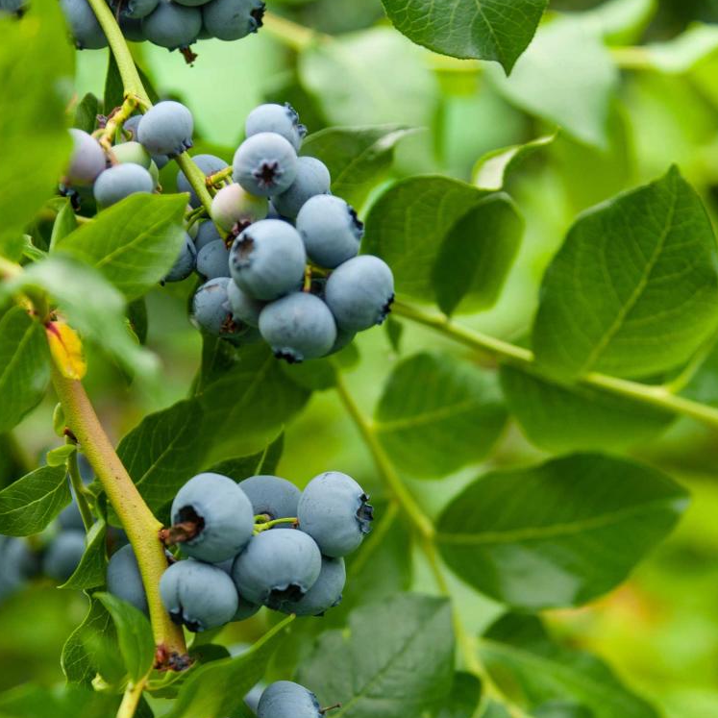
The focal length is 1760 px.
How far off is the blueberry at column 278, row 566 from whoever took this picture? Roughly 30.1 cm.
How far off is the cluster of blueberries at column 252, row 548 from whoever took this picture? Roughly 30.3 cm.
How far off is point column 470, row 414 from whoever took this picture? Roughly 45.9 cm.
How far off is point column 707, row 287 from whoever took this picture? Roughly 40.2 cm.
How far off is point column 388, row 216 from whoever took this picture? Roughly 41.4 cm.
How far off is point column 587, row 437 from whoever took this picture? Roughly 44.4 cm.
